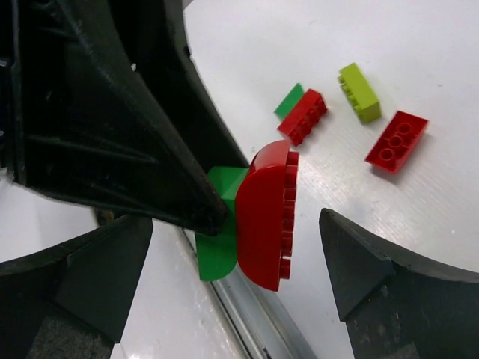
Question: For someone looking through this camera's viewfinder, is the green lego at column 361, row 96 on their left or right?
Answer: Right

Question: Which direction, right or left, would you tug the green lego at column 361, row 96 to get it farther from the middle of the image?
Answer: Right

